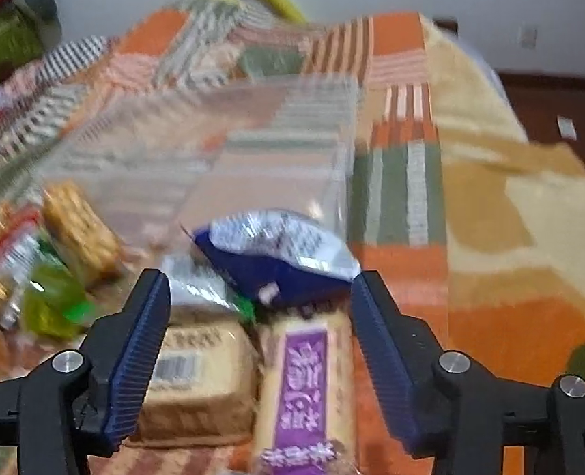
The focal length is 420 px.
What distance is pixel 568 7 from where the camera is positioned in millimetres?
1386

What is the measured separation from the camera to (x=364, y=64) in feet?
2.258

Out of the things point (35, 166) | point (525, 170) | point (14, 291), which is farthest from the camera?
point (35, 166)

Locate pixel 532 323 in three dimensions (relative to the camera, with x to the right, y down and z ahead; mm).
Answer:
(145, 56, 224)

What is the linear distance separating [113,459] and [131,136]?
41.4 cm

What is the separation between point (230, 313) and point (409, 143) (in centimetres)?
25.1

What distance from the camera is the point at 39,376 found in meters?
0.070

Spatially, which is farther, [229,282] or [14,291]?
[14,291]

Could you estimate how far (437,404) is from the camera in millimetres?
74

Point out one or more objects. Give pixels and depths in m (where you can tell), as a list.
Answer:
- blue bag (276, 252): 0.232 m
- tan bar-coded pack (194, 375): 0.191 m
- clear plastic box (244, 135)
- purple-labelled cake packet (307, 396): 0.184 m

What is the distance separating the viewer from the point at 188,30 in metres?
0.799

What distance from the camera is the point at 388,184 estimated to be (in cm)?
35.2

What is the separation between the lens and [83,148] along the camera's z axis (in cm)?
47.0

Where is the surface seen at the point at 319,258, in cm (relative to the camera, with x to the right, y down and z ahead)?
(1.4, 1.2, 22.9)

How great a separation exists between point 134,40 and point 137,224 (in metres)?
0.632

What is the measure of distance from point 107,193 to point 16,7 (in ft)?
5.529

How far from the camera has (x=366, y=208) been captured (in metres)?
0.338

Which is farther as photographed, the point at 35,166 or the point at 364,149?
the point at 35,166
